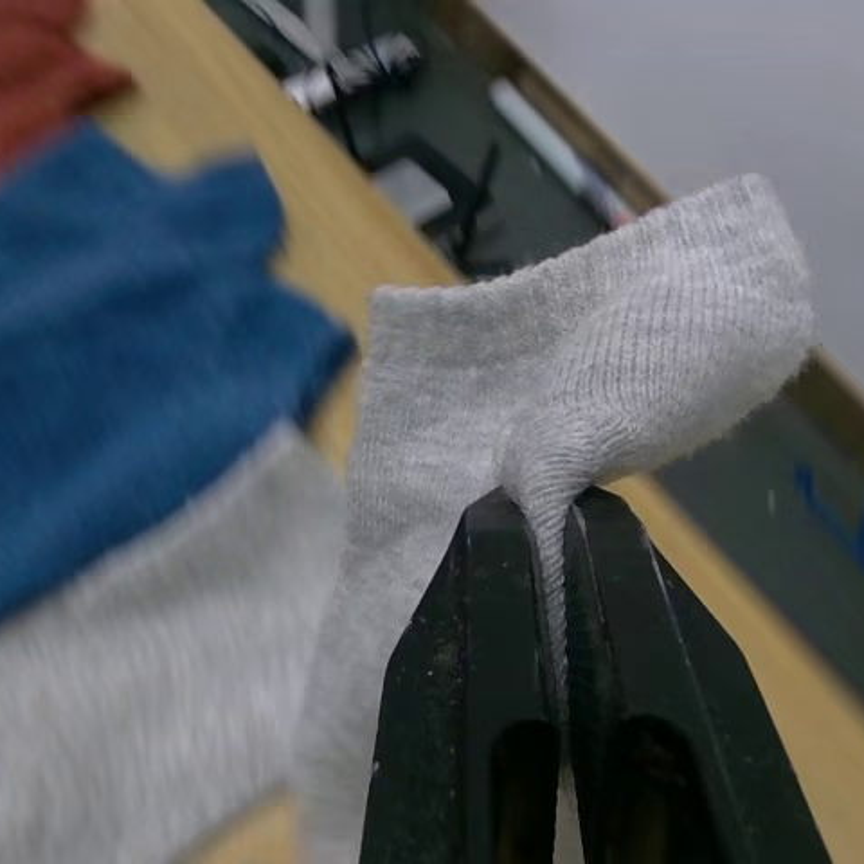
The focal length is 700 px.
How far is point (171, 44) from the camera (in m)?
0.326
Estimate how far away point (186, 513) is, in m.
0.210
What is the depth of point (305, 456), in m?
0.223
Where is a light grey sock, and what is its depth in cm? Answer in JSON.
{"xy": [94, 733], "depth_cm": 17.9}
